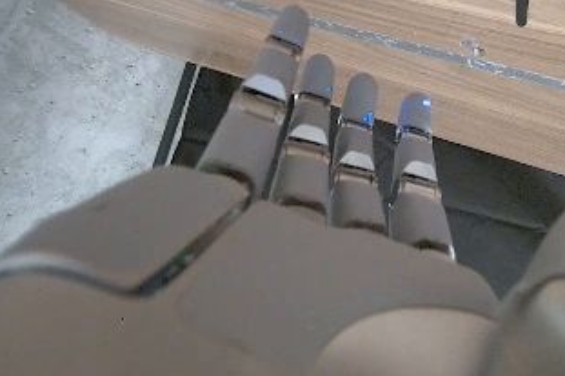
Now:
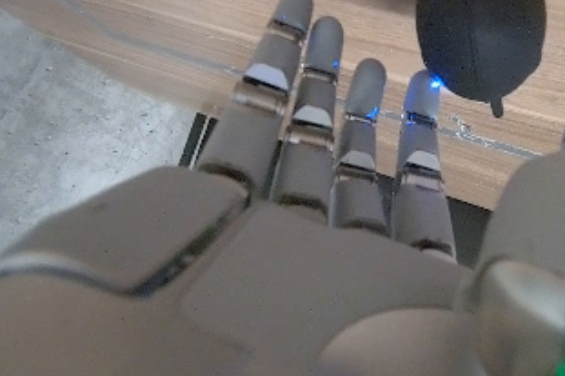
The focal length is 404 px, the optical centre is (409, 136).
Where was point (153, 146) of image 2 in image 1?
[140, 99]
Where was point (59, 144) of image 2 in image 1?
[43, 92]
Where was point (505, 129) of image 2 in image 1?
[519, 50]
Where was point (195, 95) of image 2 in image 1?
[187, 39]
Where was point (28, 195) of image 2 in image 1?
[14, 145]
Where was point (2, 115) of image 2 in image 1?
out of view
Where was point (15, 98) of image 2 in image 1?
out of view
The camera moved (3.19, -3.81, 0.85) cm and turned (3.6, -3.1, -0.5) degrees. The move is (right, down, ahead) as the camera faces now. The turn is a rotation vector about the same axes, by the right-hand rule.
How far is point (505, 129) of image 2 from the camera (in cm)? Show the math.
Same point in image 1: (519, 50)
Lens distortion: small, but non-square pixels can throw off triangulation
Estimated depth ≈ 31.6 cm
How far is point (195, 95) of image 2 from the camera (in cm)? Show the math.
Same point in image 1: (187, 39)
Lens distortion: small, but non-square pixels can throw off triangulation
Estimated depth ≈ 59.2 cm
